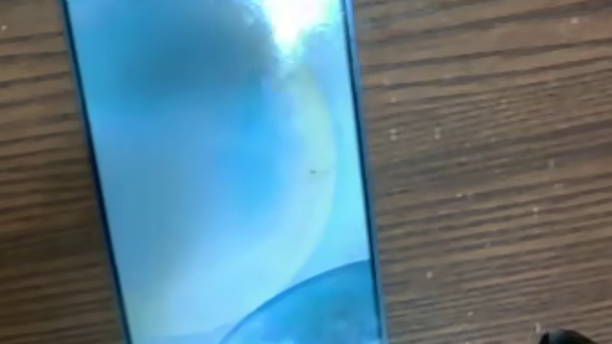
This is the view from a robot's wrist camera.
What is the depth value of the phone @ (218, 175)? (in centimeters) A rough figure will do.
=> 16 cm.
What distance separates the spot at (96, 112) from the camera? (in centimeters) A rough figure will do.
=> 15 cm.
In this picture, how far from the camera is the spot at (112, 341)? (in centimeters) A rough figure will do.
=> 17 cm.
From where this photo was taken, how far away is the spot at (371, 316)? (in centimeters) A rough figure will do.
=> 18 cm.
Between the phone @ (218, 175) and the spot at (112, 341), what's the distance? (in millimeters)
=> 62 mm.
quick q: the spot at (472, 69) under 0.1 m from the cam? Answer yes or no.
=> No.
